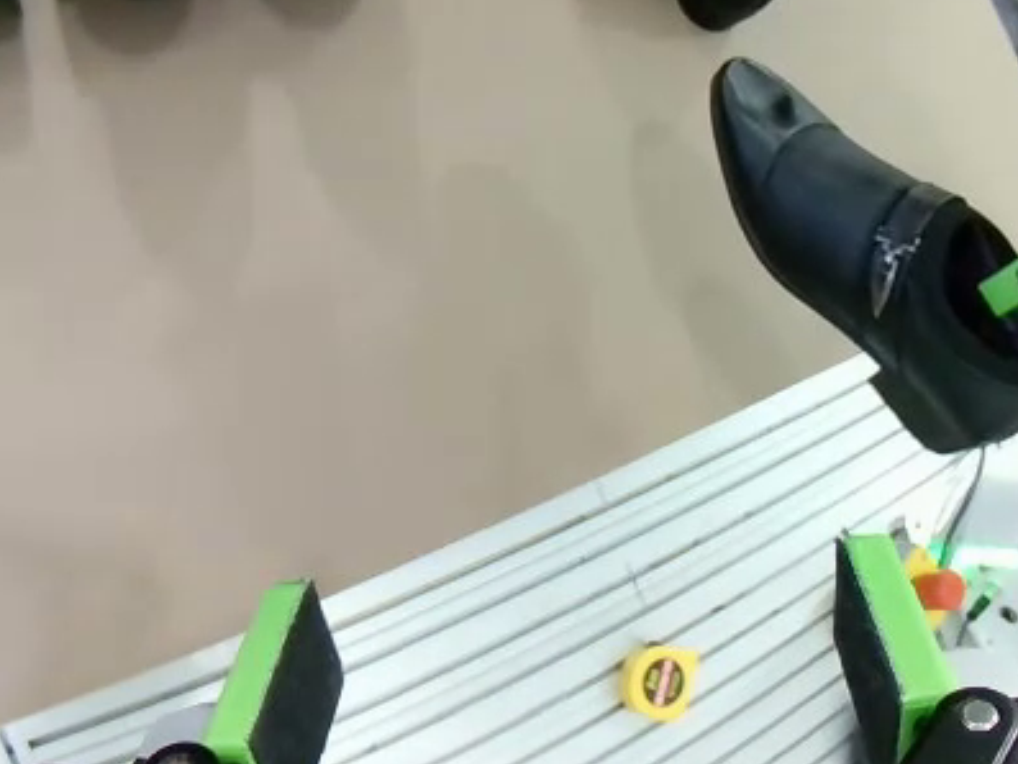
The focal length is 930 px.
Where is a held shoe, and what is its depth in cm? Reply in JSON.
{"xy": [860, 252], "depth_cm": 47.9}
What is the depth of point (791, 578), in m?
0.798
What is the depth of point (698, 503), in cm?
77.0
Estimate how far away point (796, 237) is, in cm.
50.5
